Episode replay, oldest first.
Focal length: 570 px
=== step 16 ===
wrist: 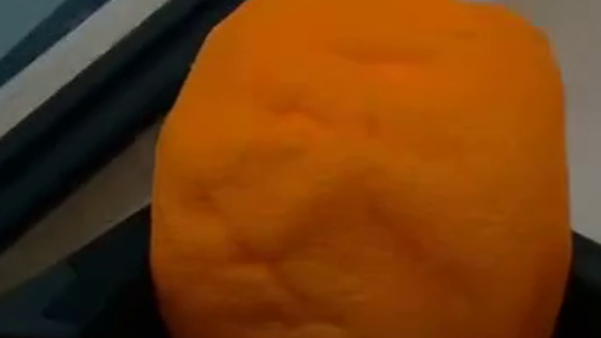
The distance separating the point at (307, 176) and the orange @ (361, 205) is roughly 0.8 centimetres.
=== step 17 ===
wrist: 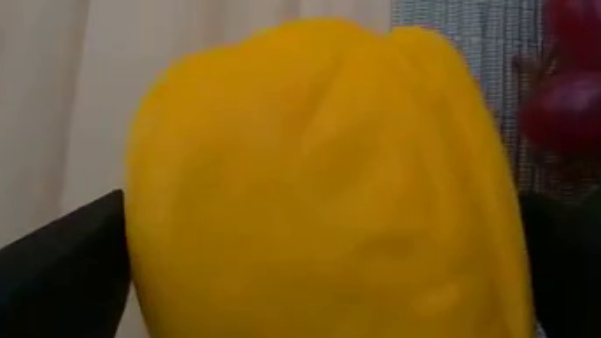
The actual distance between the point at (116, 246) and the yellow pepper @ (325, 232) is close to 3.7 centimetres.
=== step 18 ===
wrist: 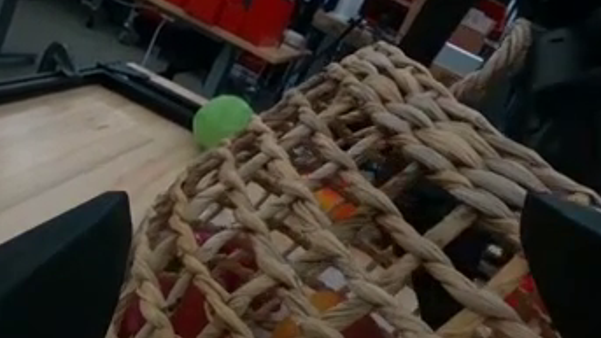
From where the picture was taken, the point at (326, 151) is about 18.1 centimetres away.
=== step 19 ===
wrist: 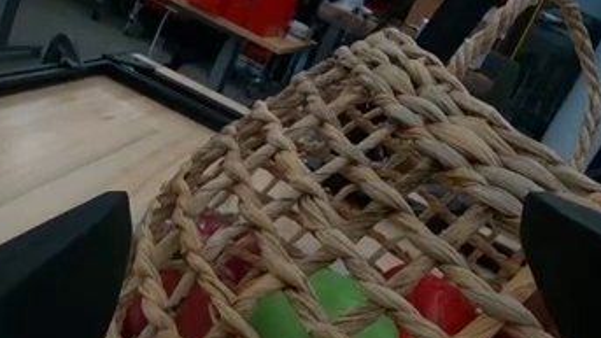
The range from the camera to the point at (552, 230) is 9.9 centimetres.
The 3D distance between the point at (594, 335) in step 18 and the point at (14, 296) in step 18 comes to 8.3 centimetres.
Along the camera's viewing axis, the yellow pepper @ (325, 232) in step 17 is 7.9 centimetres out.
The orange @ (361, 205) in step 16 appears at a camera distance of 7.2 centimetres.
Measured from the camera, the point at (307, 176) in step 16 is 7.3 centimetres away.
